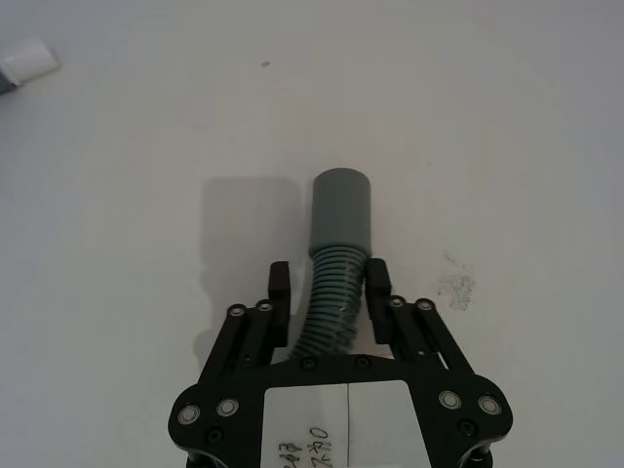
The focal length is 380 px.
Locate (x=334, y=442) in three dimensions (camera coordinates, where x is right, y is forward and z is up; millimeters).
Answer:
(5, 94, -51)

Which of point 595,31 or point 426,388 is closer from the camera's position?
point 426,388

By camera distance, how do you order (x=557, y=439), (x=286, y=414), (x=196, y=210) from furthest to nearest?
(x=196, y=210) → (x=557, y=439) → (x=286, y=414)

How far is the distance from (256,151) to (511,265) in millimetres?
135

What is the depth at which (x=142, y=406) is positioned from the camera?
15.0 cm

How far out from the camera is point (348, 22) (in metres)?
0.236

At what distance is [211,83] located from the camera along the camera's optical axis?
21.5 cm

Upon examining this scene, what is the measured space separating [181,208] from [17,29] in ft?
0.546

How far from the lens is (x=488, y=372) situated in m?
0.157

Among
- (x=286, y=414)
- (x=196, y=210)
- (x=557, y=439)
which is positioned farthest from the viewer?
(x=196, y=210)

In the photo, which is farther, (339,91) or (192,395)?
(339,91)

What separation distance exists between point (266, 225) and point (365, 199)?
0.048 m

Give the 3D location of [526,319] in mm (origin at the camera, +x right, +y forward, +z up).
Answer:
(92, 166, -37)

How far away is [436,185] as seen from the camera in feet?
0.629

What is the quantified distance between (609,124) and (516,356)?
0.477 feet

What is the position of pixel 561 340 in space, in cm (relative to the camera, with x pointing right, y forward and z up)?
(10.6, 16.2, -4.6)

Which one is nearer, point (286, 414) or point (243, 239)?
point (286, 414)

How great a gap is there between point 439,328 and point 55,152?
20.3cm

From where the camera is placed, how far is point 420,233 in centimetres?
18.1

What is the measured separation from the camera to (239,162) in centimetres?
19.5

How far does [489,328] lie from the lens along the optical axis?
0.164 m

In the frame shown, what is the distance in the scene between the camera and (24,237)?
0.177 metres

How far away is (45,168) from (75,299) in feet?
0.244
